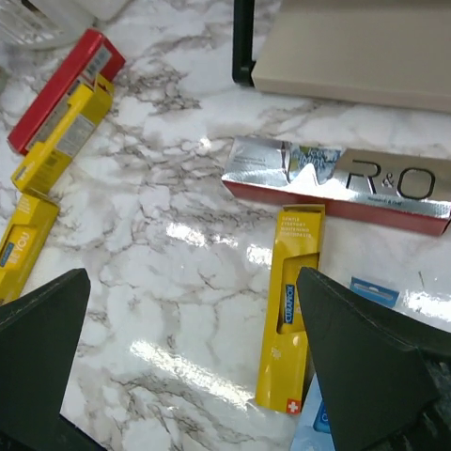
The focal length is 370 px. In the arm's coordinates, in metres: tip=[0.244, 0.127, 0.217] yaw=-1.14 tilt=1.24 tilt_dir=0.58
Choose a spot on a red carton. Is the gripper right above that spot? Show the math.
Red carton: pixel (94, 55)
Going straight down, the gripper lands at: (286, 315)
Offset right in the picture ≈ -0.215 m
Offset up in the picture ≈ 0.333 m
Picture right, in the arm's axes = (cos(yaw), sin(yaw)) = (cos(-1.14), sin(-1.14)) = (0.418, -0.909)
Picture up, in the arm's axes = (-sin(yaw), cos(yaw)) = (0.909, 0.418)
Move = offset right × picture right + offset up × picture up = -0.215 × (0.418, -0.909) + 0.333 × (0.909, 0.418) = (0.213, 0.335) m
Target = tip + move = (0.244, 0.127) + (0.213, 0.335) = (0.457, 0.462) m
Length of the move = √(0.213² + 0.335²) = 0.397 m
Lined up (within 0.02 m)? 0.397 ≥ 0.02, so no
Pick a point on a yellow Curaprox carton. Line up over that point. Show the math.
Yellow Curaprox carton: pixel (301, 223)
Going straight down, the gripper lands at: (286, 315)
Offset right in the picture ≈ 0.020 m
Offset up in the picture ≈ 0.074 m
Picture right, in the arm's axes = (cos(yaw), sin(yaw)) = (cos(-1.14), sin(-1.14)) = (0.418, -0.909)
Picture up, in the arm's axes = (-sin(yaw), cos(yaw)) = (0.909, 0.418)
Move = offset right × picture right + offset up × picture up = 0.020 × (0.418, -0.909) + 0.074 × (0.909, 0.418) = (0.076, 0.013) m
Target = tip + move = (0.244, 0.127) + (0.076, 0.013) = (0.320, 0.140) m
Length of the move = √(0.076² + 0.013²) = 0.077 m
Already lined up (within 0.02 m)? 0.077 ≥ 0.02, so no
